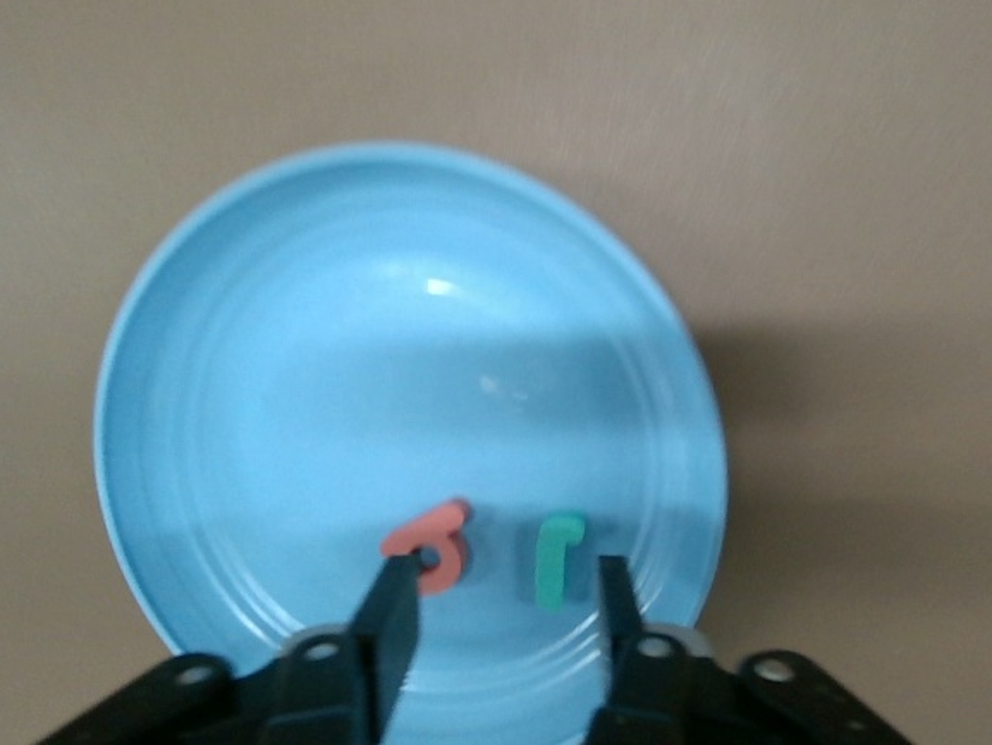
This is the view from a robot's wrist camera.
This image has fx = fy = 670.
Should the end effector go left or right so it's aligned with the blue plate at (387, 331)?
Left

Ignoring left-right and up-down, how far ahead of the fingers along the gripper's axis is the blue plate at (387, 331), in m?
~0.052 meters

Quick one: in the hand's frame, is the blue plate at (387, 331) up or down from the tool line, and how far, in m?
Up by 0.061 meters

